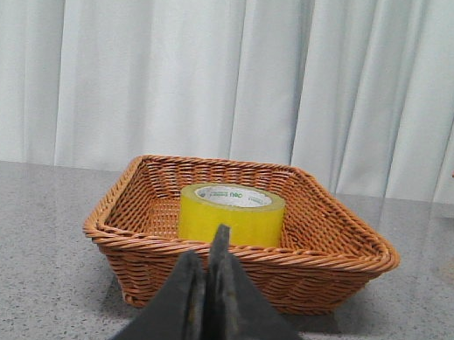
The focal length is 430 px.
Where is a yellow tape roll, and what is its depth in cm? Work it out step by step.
Location: (252, 211)
Opposite edges: (181, 208), (281, 219)
Apparent span = sqrt((281 - 181)^2 + (219 - 208)^2) = 101 px
True span ≈ 10.2 cm
Depth = focal length * true span / apparent span = 430 * 10.2 / 101 = 43.4 cm
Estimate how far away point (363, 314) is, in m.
0.370
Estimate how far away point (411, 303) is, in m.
0.399
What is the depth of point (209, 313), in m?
0.104
